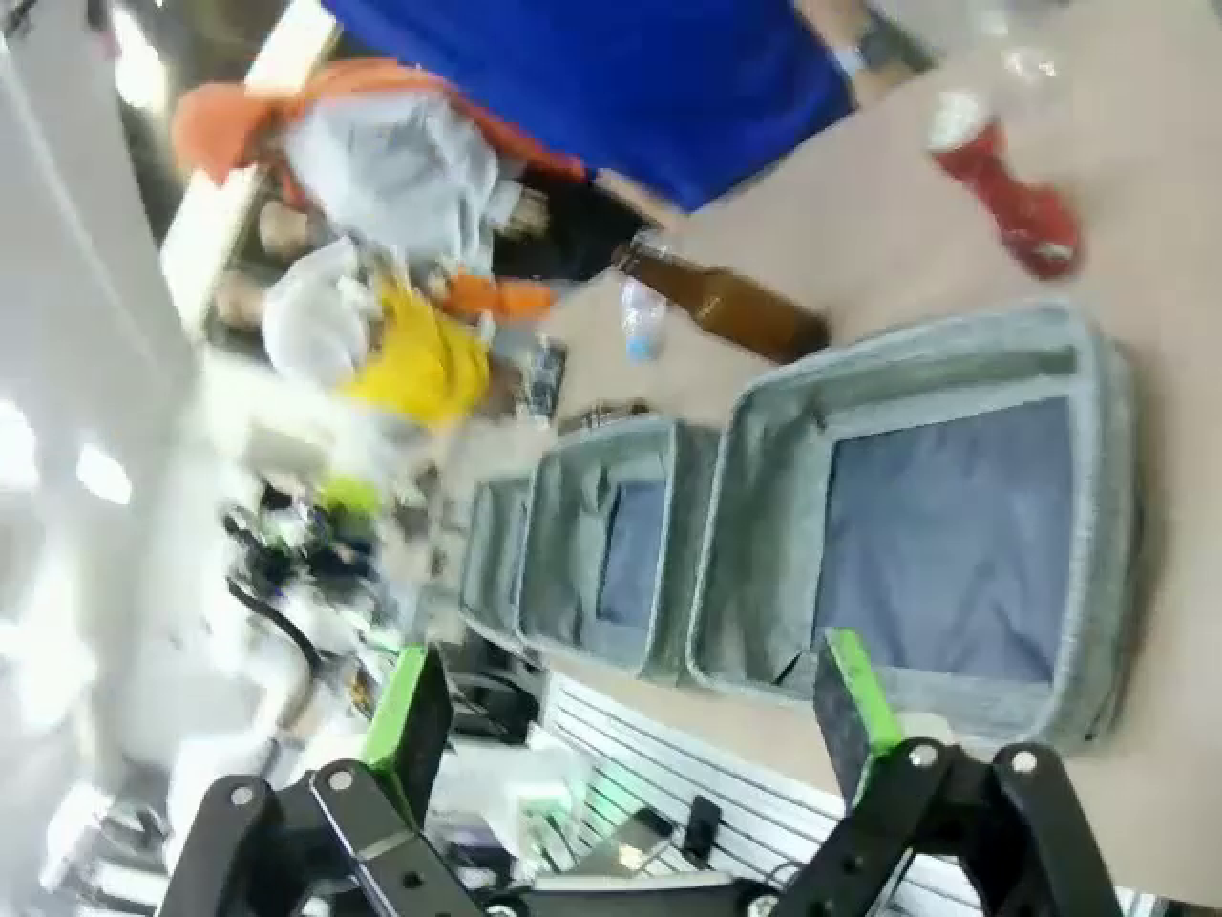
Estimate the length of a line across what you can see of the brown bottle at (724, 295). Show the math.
True span ≈ 5.1 cm
Edges: (707, 331), (736, 273)
Span in the image = √((736 - 707)² + (331 - 273)²) = 65 px
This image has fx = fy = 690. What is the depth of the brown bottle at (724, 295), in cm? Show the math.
Depth = focal length × true span / span in the image = 690 × 5.1 / 65 = 54.1 cm
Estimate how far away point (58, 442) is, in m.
2.877
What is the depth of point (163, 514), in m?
5.028
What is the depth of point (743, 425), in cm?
51.0
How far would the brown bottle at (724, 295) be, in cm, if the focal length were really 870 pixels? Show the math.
Depth = focal length × true span / span in the image = 870 × 5.1 / 65 = 68.3 cm
